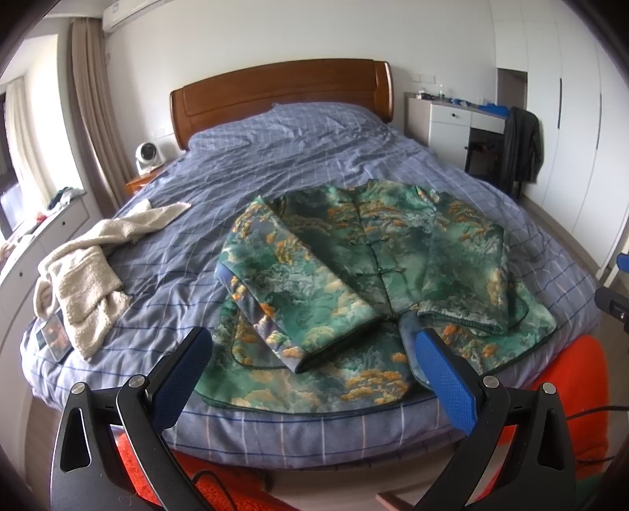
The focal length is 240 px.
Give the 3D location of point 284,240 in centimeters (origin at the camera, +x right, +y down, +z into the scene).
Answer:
(-5.1, -3.8, 45.4)

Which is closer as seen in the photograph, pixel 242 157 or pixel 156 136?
pixel 242 157

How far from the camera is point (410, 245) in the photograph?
44.5 cm

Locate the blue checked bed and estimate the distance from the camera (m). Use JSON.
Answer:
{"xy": [315, 157], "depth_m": 1.012}

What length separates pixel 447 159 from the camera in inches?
66.48

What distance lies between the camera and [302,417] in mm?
251

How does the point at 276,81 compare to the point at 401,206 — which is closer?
the point at 401,206

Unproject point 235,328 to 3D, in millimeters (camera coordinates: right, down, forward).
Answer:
(-114, 101, 340)

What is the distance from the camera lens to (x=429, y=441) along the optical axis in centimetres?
25.0

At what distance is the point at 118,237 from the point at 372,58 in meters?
2.17

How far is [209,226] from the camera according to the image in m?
0.58

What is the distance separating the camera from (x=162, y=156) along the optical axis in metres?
1.74

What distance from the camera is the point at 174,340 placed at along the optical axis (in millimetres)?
332

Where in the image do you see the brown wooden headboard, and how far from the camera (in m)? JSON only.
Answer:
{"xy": [283, 92], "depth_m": 1.514}

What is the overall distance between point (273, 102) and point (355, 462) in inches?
78.63

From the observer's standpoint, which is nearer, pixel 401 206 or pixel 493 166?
pixel 401 206

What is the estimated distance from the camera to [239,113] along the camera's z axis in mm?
1552

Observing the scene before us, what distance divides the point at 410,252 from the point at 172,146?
2148 millimetres

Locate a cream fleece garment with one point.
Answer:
(86, 271)

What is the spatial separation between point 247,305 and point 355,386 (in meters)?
0.19
